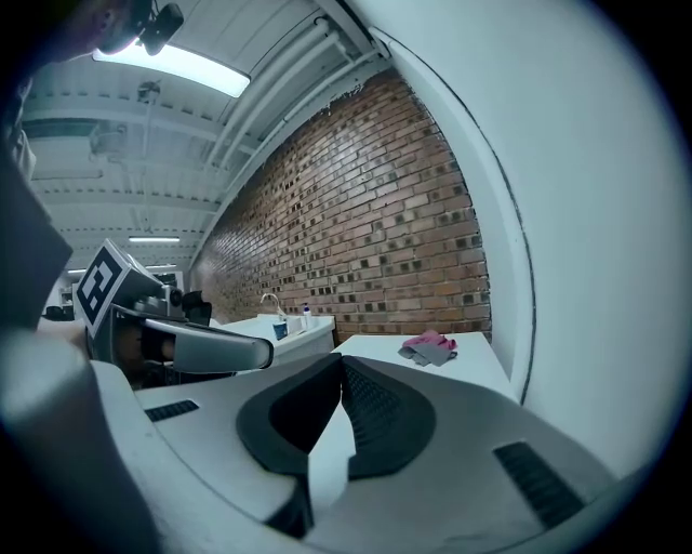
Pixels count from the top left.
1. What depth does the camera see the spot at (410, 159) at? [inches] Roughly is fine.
28 in
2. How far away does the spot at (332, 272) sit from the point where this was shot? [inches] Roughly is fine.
40 in
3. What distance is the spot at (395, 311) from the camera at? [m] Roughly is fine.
0.80 m
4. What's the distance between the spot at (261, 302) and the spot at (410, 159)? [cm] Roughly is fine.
173 cm
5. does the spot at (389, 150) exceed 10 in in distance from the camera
yes
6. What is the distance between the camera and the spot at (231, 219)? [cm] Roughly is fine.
206 cm
